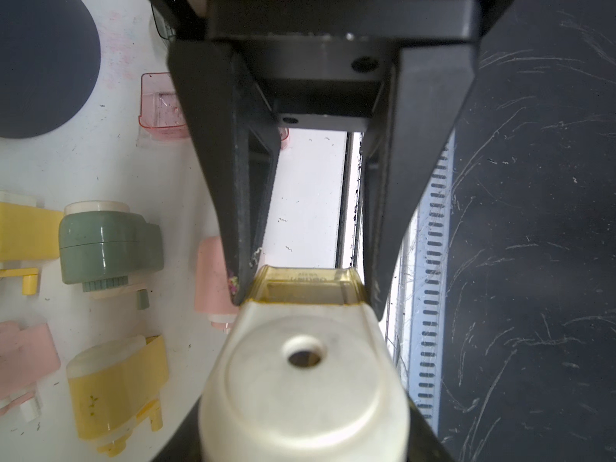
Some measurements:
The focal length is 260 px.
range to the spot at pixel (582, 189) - 32.5 cm.
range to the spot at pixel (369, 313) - 9.0 cm.
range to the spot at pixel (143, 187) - 30.0 cm.
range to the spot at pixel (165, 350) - 28.9 cm.
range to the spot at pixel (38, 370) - 25.7 cm.
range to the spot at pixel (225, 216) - 8.8 cm.
